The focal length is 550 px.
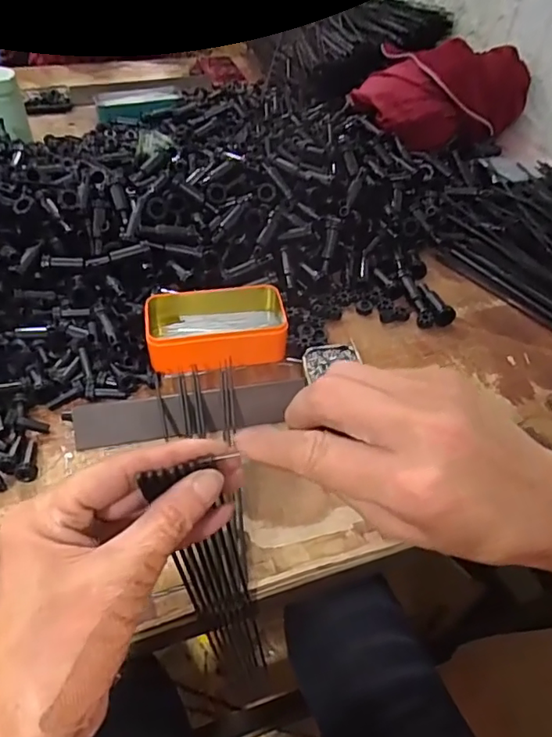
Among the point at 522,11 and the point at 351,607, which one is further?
the point at 522,11

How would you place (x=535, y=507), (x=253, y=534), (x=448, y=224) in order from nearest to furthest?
(x=535, y=507) → (x=253, y=534) → (x=448, y=224)

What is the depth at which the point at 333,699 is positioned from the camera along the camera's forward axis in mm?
468

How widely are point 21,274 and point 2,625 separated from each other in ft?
1.498

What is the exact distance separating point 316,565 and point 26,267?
1.417 feet

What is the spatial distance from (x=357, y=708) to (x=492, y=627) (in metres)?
0.656

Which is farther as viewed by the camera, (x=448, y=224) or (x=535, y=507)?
(x=448, y=224)

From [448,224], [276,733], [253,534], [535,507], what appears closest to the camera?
[535,507]

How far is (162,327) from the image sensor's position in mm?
606

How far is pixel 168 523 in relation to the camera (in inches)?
9.22

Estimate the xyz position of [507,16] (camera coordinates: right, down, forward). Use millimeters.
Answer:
(345, -524, 820)

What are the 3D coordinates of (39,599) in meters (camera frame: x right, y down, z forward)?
(-0.090, 0.087, 0.208)

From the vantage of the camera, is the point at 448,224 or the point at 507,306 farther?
the point at 448,224

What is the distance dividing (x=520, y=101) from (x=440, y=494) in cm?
80.7

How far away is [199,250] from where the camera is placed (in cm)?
64.6

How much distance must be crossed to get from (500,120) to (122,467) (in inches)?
32.11

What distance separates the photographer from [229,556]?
43.8 cm

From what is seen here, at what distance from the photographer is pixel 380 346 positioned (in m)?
0.607

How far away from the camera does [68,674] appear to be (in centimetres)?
19.9

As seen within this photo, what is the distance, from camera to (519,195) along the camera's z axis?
2.339 feet

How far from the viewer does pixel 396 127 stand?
795 mm

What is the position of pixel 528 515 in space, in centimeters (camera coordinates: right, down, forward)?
(10.6, 6.2, 23.1)

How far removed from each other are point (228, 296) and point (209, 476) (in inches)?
15.32
